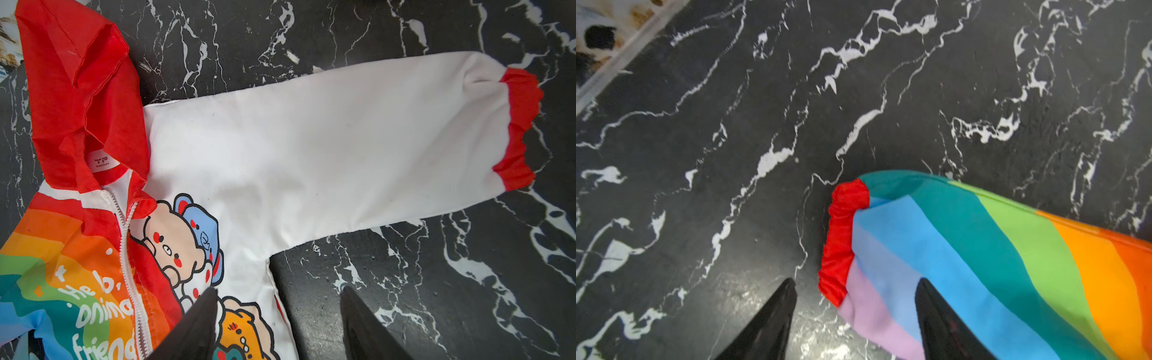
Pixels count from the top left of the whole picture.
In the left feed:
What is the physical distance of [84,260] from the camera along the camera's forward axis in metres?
0.276

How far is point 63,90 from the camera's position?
0.865 feet

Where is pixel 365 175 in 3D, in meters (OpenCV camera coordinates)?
(0.076, -0.006, 0.183)

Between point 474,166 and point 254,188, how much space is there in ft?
0.612

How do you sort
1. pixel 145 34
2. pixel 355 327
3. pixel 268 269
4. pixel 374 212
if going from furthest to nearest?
pixel 145 34 > pixel 268 269 > pixel 374 212 > pixel 355 327

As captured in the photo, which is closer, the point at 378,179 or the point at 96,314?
the point at 378,179

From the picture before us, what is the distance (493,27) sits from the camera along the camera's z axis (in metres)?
0.160

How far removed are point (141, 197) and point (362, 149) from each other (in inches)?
9.48

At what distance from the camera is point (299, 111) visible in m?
0.199

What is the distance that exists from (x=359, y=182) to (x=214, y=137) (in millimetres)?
156

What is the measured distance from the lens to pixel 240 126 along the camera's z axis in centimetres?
21.3

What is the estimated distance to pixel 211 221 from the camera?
0.719 ft

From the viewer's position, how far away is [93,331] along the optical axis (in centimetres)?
27.9

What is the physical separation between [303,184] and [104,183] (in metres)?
0.269

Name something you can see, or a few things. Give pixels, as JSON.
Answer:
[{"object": "neck tag", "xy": [106, 162]}]

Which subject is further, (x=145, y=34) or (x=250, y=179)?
(x=145, y=34)

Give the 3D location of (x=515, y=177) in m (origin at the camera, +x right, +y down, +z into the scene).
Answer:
(0.174, -0.003, 0.149)

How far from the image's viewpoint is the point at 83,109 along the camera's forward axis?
0.265 m
